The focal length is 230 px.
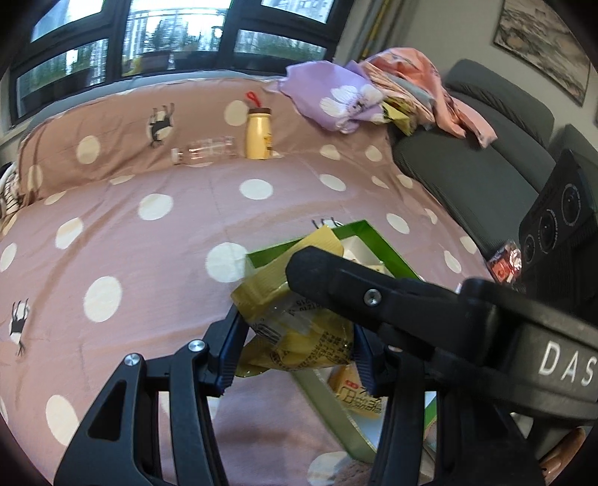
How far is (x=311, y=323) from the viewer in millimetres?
90

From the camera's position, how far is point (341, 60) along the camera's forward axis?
3.380 ft

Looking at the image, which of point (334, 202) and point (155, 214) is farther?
point (334, 202)

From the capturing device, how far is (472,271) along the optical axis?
47.7 cm

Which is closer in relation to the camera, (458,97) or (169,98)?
(169,98)

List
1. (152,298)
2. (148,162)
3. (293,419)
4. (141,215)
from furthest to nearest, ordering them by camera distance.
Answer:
(148,162)
(141,215)
(152,298)
(293,419)

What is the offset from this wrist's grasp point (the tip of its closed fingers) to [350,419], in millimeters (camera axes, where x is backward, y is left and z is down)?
(-15, -42, 110)

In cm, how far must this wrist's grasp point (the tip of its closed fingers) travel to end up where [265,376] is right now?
14.6

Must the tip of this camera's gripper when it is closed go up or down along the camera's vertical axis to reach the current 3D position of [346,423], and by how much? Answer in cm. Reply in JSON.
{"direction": "down", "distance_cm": 12.1}

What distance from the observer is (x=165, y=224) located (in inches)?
12.88

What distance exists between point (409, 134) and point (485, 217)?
0.423m

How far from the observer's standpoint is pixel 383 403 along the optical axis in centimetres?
21.7

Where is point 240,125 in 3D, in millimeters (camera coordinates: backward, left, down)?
(-513, 151, -302)

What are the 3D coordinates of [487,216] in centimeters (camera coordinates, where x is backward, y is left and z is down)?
(-54.7, -60.3, -8.9)

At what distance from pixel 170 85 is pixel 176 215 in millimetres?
357

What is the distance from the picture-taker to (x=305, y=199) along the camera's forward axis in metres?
0.460

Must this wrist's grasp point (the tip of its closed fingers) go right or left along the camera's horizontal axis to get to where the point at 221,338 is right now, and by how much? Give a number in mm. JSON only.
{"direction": "left", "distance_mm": 29}

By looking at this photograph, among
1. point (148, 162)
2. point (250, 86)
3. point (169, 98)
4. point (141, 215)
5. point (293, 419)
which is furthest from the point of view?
point (250, 86)

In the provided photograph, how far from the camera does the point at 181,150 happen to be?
458 mm

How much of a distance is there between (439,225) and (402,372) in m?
0.641

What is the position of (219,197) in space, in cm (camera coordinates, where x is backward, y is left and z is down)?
(-40.2, 14.8, -8.6)

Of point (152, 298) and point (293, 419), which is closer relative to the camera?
point (293, 419)

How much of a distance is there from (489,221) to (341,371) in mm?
681

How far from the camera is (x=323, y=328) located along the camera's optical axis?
90mm

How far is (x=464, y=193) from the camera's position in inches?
23.65

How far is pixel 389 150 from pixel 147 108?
786 millimetres

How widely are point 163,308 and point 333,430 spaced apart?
0.800 ft
